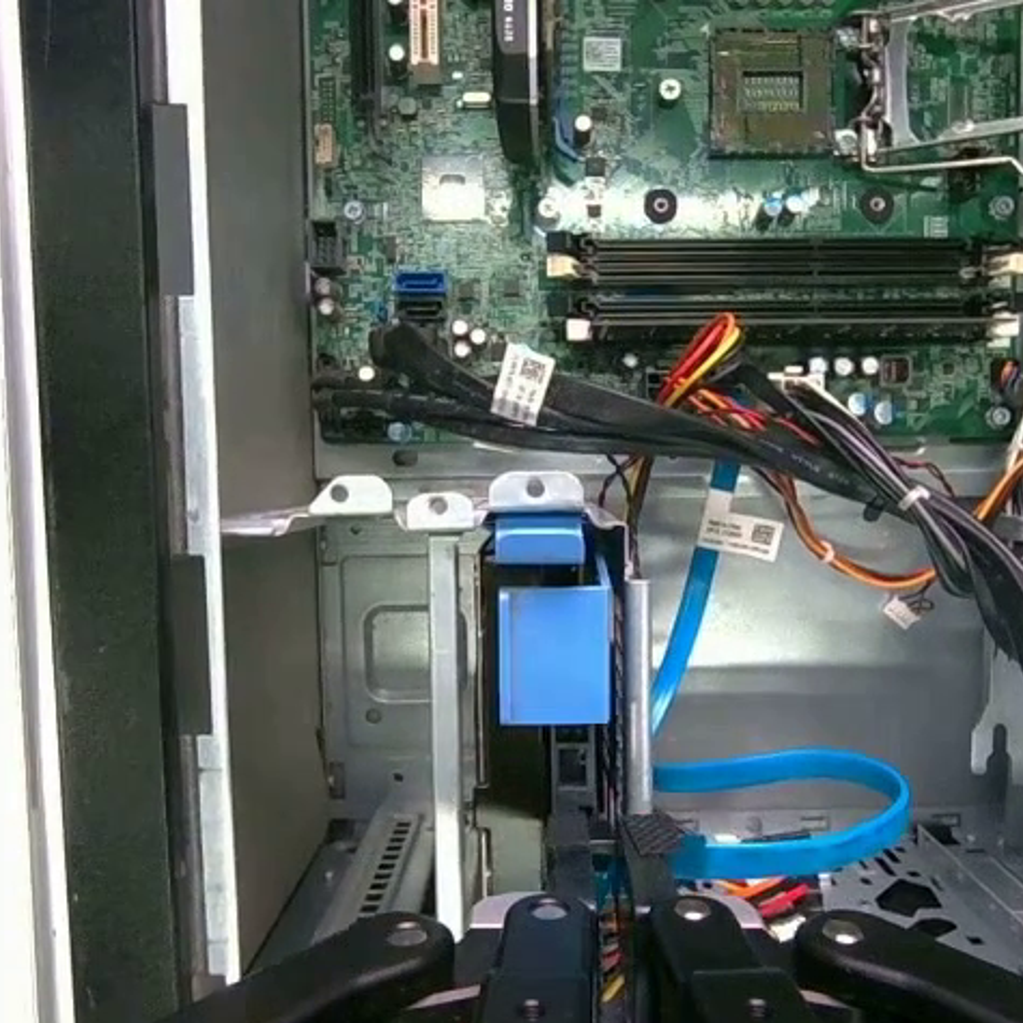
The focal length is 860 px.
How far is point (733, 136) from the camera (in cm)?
29.1
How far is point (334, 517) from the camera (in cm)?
16.0
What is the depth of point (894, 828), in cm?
18.2
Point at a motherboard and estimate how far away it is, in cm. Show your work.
Position in the image: (578, 181)
Opposite edges: (311, 219), (1019, 219)
Size in pixels = 1019 − 311 = 708 px
Physical size ≈ 24.4 cm
Distance from the camera = focal length × physical size ÷ size in pixels = 860 × 24.4 ÷ 708 = 29.6 cm
